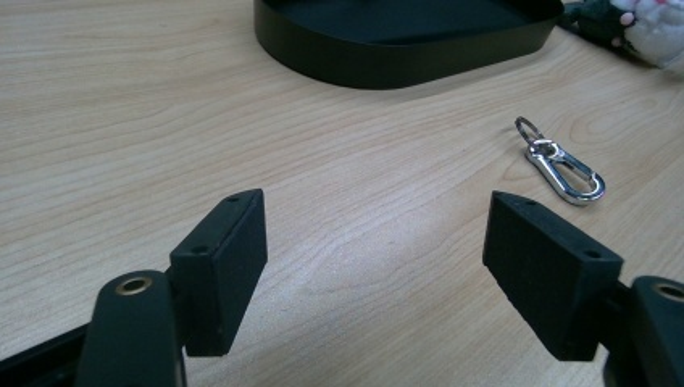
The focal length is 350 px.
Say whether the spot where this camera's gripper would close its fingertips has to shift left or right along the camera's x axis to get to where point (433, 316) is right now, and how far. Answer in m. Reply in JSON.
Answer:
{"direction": "right", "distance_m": 0.026}

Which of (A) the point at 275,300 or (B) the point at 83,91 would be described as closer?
(A) the point at 275,300

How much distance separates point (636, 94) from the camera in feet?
0.943

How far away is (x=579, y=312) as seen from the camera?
6.7cm

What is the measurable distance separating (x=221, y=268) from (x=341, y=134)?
0.141 meters

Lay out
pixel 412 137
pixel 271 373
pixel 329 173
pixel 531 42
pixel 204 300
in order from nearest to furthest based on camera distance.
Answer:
1. pixel 204 300
2. pixel 271 373
3. pixel 329 173
4. pixel 412 137
5. pixel 531 42

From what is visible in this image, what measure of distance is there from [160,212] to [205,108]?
2.87 inches

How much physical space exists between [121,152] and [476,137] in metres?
0.196

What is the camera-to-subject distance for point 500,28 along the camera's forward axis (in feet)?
1.102

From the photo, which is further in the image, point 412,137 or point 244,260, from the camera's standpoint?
point 412,137

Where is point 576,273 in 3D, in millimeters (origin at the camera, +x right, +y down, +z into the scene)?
(44, 15, 66)

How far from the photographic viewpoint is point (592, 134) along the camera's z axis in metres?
0.238

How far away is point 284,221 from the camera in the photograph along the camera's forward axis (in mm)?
155

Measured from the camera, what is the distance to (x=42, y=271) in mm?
126

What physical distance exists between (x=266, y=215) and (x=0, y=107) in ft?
0.485

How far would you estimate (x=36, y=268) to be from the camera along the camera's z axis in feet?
0.413

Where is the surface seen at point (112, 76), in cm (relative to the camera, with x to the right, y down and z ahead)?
(-13.4, -6.8, 20.2)

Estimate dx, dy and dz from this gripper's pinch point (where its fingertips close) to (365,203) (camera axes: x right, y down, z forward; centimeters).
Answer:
(0.2, -0.3, 5.5)

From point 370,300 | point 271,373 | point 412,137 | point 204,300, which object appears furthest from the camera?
point 412,137

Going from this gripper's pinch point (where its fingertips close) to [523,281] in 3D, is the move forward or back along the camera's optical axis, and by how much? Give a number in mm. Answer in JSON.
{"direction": "back", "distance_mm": 31}

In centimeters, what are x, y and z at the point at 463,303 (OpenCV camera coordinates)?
(4.9, 4.5, 14.2)

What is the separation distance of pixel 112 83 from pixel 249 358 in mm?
176

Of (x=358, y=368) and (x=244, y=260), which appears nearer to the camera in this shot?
(x=244, y=260)

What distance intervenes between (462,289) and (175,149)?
0.149m

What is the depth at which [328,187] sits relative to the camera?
6.76 inches

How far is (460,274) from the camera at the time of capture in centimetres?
15.0

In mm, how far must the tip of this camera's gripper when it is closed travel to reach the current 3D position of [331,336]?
48
